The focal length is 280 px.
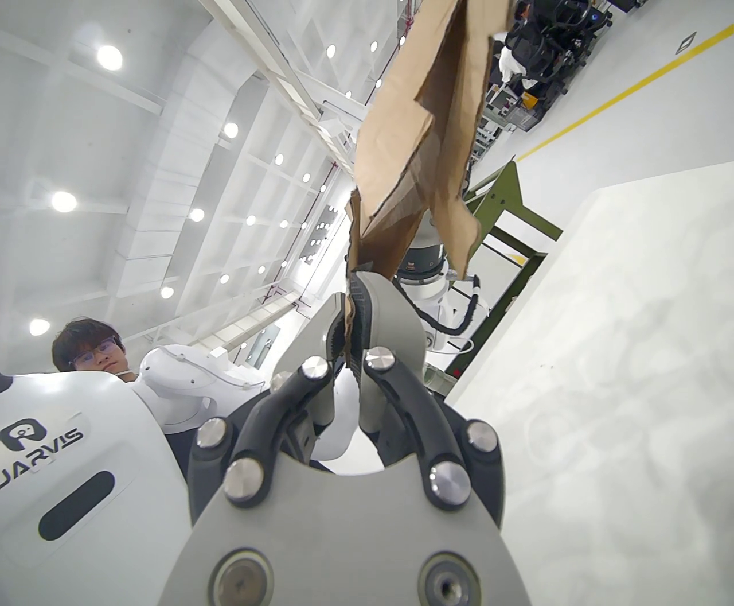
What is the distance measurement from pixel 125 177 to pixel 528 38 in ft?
16.201

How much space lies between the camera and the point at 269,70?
3941 millimetres

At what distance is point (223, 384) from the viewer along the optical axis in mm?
465

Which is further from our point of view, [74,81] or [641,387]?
[74,81]

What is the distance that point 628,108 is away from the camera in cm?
158.9

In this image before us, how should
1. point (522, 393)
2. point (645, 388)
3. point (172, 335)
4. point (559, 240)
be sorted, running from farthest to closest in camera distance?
point (172, 335) > point (559, 240) > point (522, 393) > point (645, 388)

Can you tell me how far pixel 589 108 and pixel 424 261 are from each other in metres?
3.071

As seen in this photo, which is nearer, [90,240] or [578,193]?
[578,193]

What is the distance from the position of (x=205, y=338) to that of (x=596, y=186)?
6093 mm

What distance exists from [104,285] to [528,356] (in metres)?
4.482

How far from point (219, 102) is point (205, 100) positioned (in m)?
0.225

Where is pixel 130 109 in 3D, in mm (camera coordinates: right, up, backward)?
(-2455, 1947, -2850)

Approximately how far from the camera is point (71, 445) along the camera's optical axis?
22.8 centimetres

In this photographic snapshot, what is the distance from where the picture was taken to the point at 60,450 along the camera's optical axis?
0.720 feet

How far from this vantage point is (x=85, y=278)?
3.123 m

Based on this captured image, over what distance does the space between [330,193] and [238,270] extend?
291.5 centimetres

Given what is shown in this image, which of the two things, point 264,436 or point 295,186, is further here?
point 295,186

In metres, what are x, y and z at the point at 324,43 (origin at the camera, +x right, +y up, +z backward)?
(-0.558, 4.398, -4.784)

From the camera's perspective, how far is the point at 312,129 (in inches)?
222.15

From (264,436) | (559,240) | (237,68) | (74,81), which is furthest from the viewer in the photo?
(237,68)

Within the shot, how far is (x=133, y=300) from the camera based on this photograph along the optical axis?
12.169 ft

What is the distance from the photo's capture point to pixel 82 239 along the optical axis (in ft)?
9.659

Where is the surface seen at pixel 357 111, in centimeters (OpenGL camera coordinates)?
(3.1, 317.8, -489.4)
